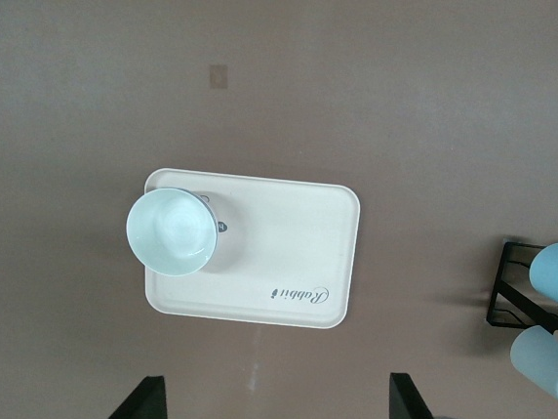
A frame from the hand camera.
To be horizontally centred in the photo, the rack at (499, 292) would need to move left.
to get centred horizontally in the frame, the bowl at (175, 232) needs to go right.
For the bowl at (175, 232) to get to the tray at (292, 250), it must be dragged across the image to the right.
